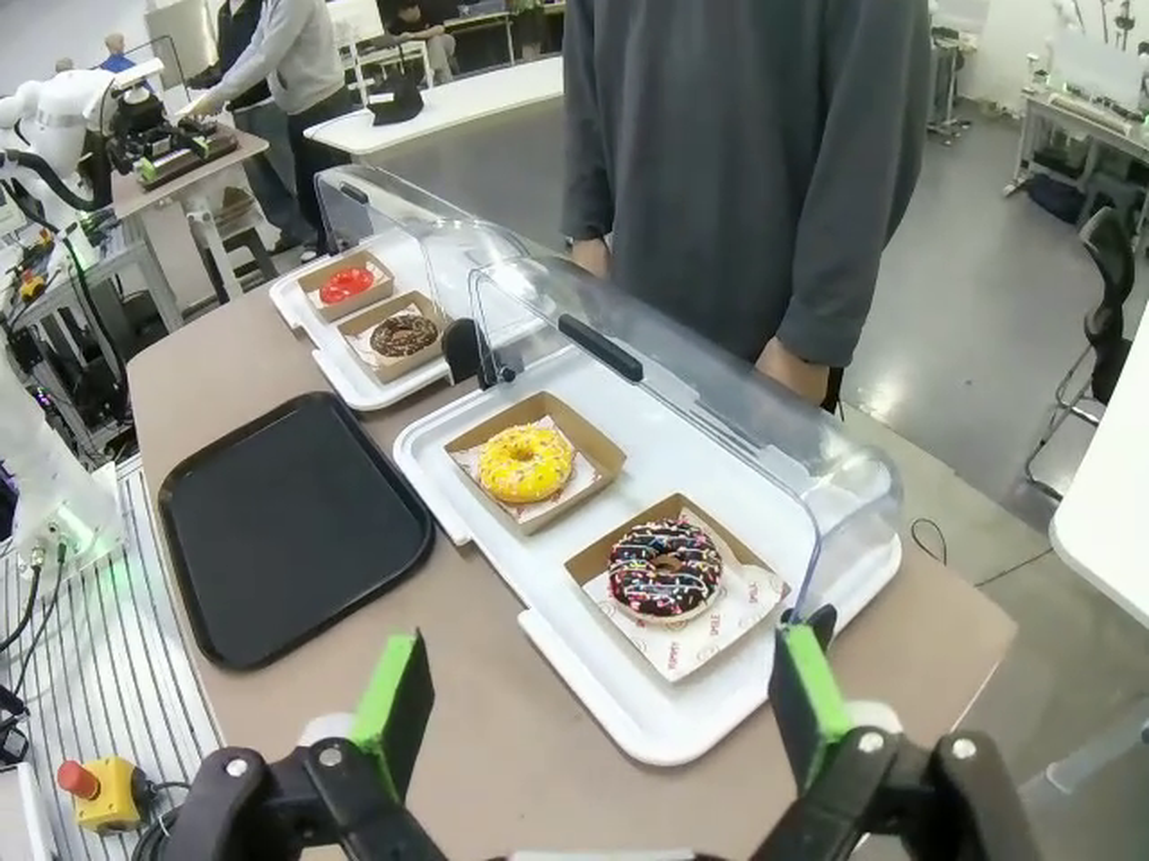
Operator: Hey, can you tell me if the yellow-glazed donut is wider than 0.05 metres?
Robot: Yep.
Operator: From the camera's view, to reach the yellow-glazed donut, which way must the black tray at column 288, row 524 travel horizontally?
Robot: right
